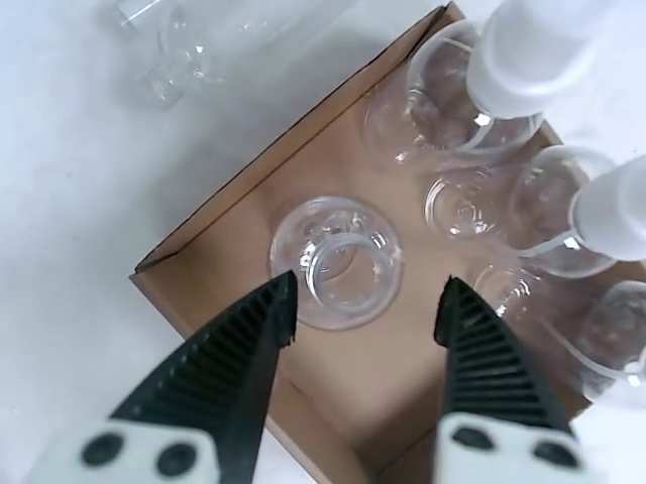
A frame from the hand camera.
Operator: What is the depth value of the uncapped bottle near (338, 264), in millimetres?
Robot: ~225 mm.
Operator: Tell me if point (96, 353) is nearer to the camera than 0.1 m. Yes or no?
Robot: No.
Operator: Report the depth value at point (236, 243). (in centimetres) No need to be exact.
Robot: ~22 cm.
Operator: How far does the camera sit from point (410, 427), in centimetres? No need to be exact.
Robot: ~23 cm.
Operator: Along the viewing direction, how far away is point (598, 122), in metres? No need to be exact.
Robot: ~0.23 m.
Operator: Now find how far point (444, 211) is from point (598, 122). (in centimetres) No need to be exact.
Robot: ~9 cm.
